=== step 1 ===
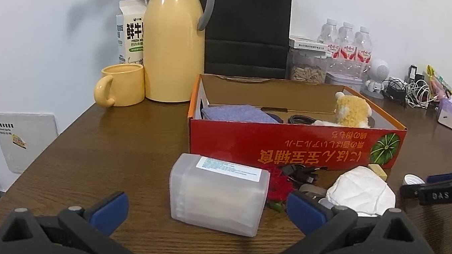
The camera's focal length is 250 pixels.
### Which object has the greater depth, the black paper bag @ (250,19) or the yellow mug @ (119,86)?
The black paper bag.

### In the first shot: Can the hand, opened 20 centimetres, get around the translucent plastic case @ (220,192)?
Yes.

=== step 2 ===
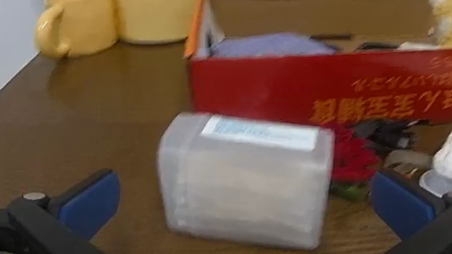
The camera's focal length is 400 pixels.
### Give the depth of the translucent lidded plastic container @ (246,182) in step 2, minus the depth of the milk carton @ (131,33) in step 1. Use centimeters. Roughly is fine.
-37 centimetres.

